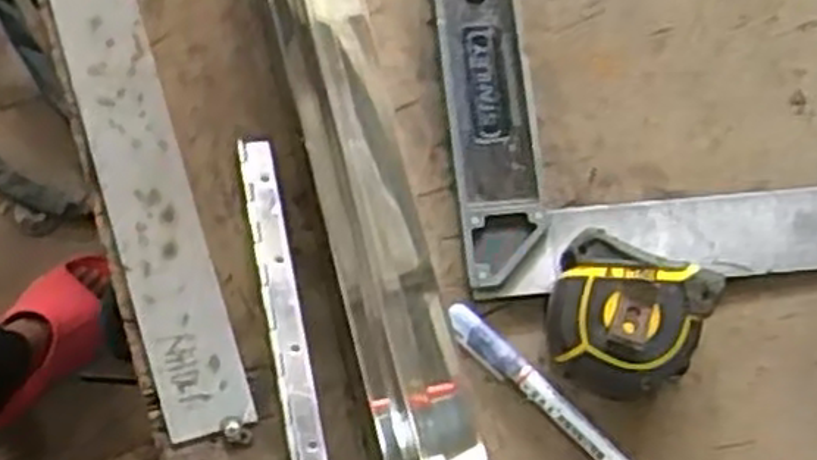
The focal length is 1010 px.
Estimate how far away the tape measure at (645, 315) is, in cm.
49.7
